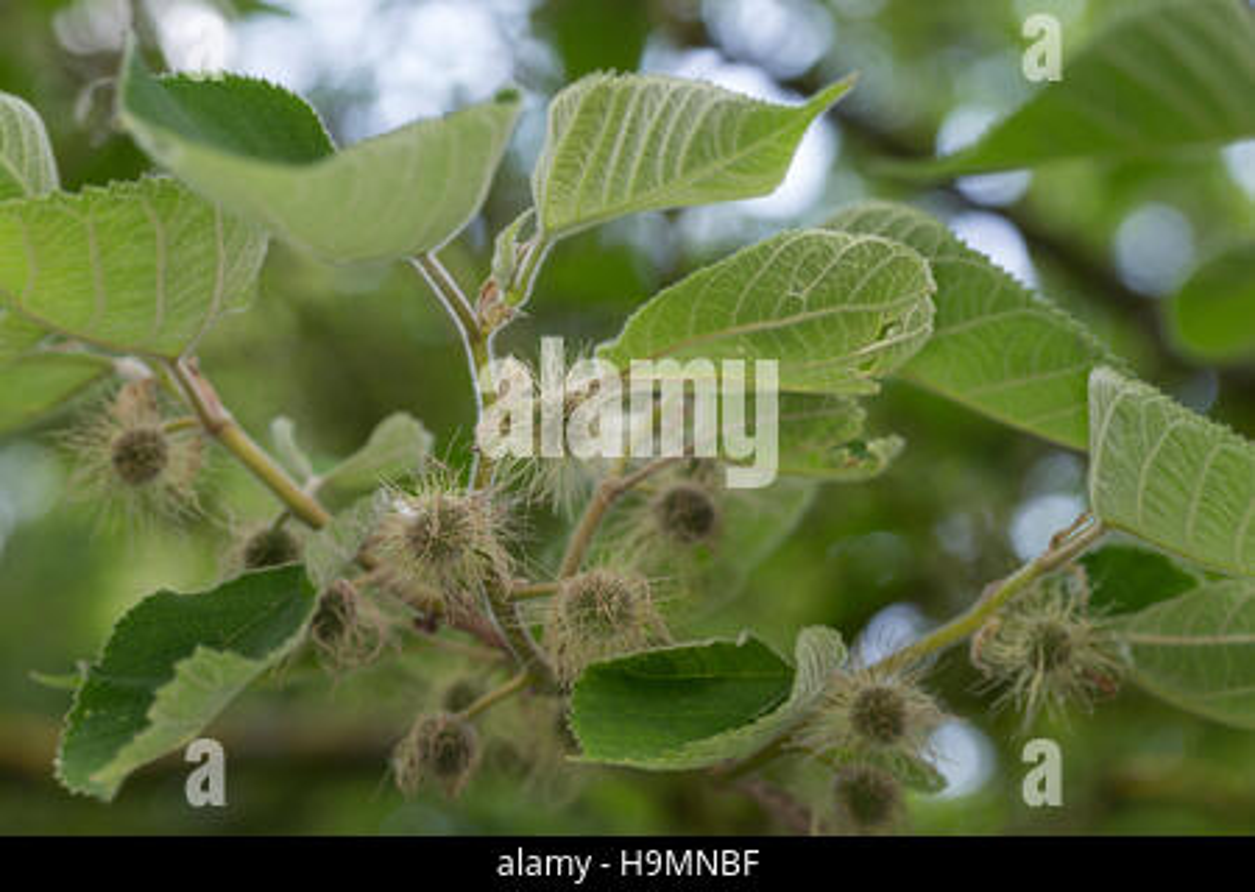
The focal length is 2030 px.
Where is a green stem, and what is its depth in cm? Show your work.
Pixel: (244, 444)
Edges: (171, 363), (322, 528)
Size in the image = sqrt((322 - 171)^2 + (528 - 363)^2) = 224 px
True size ≈ 3.8 cm
Distance from the camera = focal length * true size / size in the image = 2030 * 3.8 / 224 = 34.4 cm
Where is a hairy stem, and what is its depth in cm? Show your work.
Pixel: (999, 595)
Edges: (891, 670), (1100, 522)
Size in the image = sqrt((1100 - 891)^2 + (670 - 522)^2) = 256 px
True size ≈ 4.3 cm
Distance from the camera = focal length * true size / size in the image = 2030 * 4.3 / 256 = 34.1 cm
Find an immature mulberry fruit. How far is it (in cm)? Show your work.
Pixel: (1050, 650)
Edges: (971, 648), (1116, 653)
Size in the image = sqrt((1116 - 971)^2 + (653 - 648)^2) = 145 px
True size ≈ 2.6 cm
Distance from the camera = focal length * true size / size in the image = 2030 * 2.6 / 145 = 36.4 cm
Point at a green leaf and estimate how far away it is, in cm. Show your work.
Pixel: (310, 171)
Edges: (121, 118), (483, 196)
Size in the image = sqrt((483 - 121)^2 + (196 - 118)^2) = 370 px
True size ≈ 5.1 cm
Distance from the camera = focal length * true size / size in the image = 2030 * 5.1 / 370 = 28.0 cm
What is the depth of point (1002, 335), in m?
0.356
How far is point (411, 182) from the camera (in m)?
0.278
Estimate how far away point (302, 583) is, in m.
0.335
